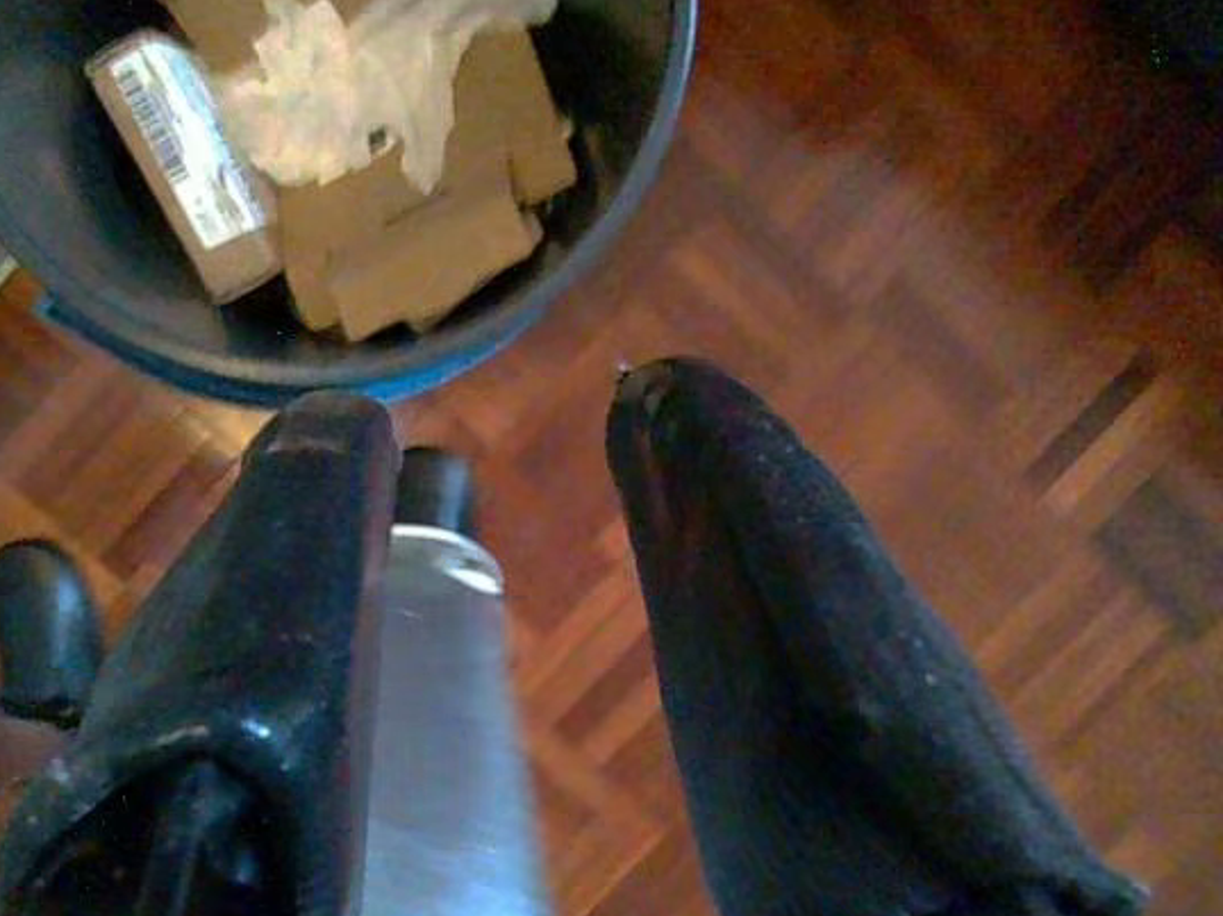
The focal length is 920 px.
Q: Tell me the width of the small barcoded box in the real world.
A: 0.046 metres
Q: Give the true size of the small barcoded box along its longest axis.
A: 0.133 metres
